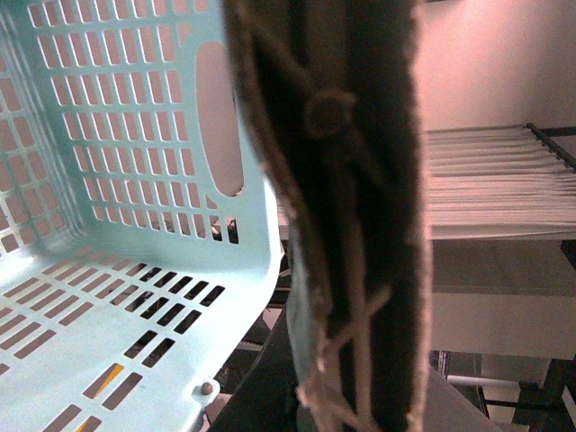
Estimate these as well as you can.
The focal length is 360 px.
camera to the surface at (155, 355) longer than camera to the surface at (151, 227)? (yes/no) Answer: no
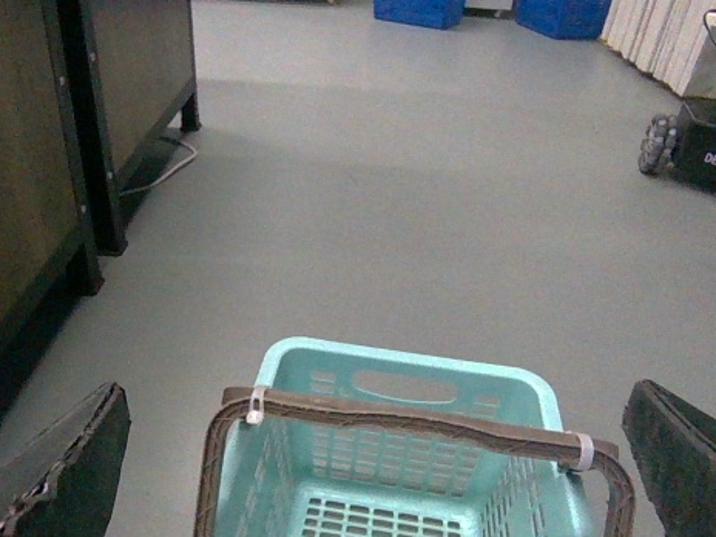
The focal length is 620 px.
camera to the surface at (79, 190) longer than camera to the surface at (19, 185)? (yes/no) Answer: yes
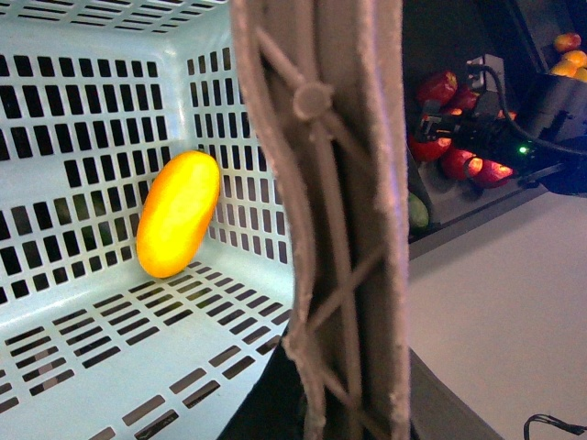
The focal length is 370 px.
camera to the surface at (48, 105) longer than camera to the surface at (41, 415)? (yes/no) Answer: yes
